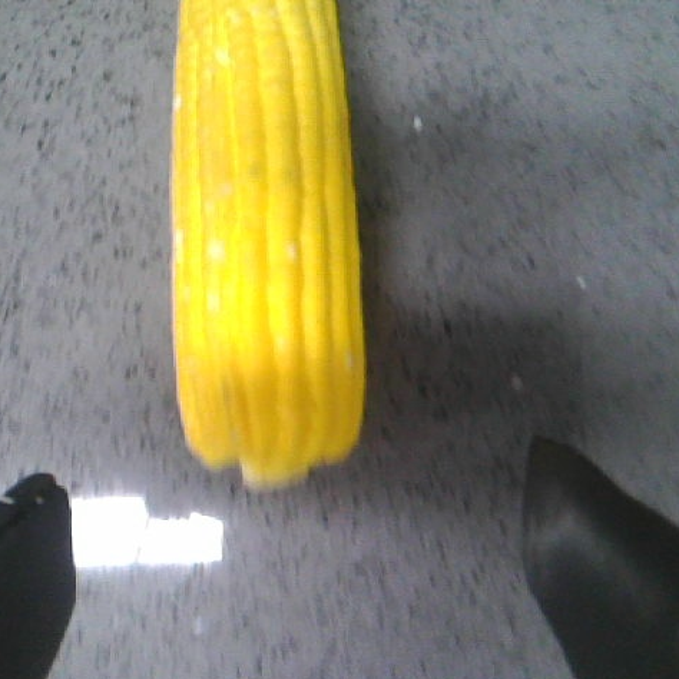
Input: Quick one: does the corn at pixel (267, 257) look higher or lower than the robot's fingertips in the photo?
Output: In the photo, the corn at pixel (267, 257) appears higher than the robot's fingertips.
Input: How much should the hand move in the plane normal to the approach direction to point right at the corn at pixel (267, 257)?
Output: It's 1 centimeter to the left and 3 centimeters up in the gripper's frame.
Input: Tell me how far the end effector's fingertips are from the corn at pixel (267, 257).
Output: It's 8 centimeters.
